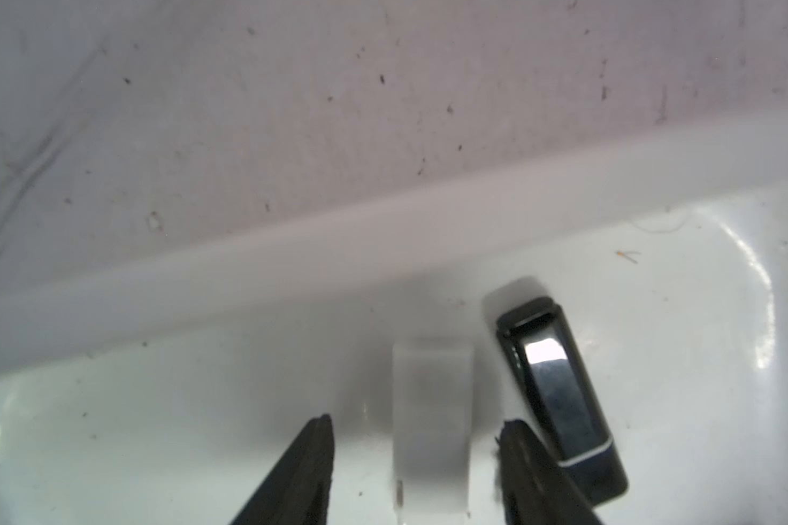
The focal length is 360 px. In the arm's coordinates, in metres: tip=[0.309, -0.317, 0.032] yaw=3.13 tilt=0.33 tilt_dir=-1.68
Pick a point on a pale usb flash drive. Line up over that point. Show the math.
Pale usb flash drive: at (432, 415)
Going straight down, the gripper lands at: (424, 436)
Error right in the image ≈ 0.002 m
Error up in the image ≈ 0.006 m
Image right, in the arm's axes = (cos(yaw), sin(yaw)) = (cos(3.13), sin(3.13)) = (-1.000, 0.012)
Image up, in the arm's axes = (-sin(yaw), cos(yaw)) = (-0.012, -1.000)
Move = error right · image right + error up · image up = 0.002 · (-1.000, 0.012) + 0.006 · (-0.012, -1.000) = (-0.002, -0.006) m
Target = tip + move = (0.309, -0.317) + (-0.002, -0.006) = (0.307, -0.323) m
Distance to move = √((-0.002)² + (-0.006)²) = 0.006 m
Lined up before moving (within 0.02 m)? 0.006 < 0.02, so yes
